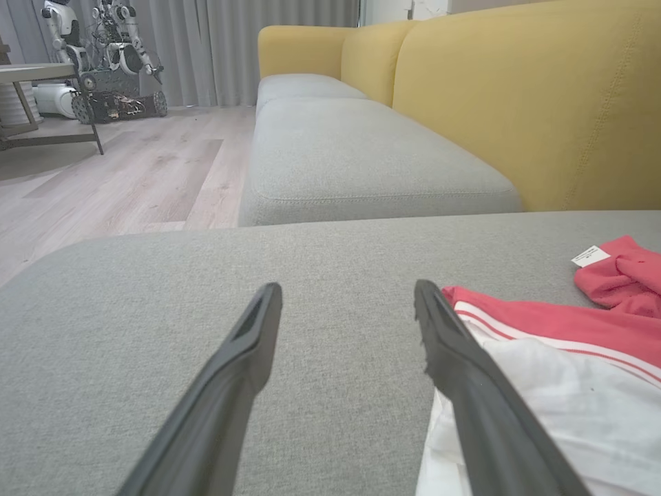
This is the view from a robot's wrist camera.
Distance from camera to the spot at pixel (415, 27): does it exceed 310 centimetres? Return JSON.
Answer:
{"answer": false}
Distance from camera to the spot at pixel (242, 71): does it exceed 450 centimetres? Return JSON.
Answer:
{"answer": false}
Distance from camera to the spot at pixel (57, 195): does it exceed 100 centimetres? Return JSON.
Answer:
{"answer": true}
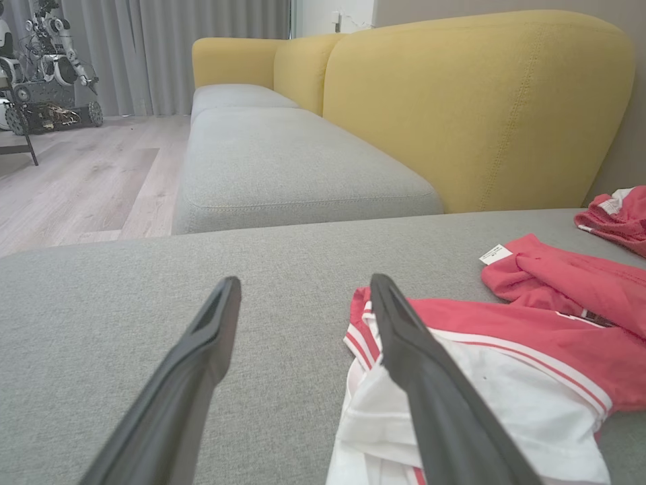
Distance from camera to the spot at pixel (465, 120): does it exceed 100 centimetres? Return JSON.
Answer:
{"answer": false}
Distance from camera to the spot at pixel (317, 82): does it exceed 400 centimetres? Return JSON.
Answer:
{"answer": false}
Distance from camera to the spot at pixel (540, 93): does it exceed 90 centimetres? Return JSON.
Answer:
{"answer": false}
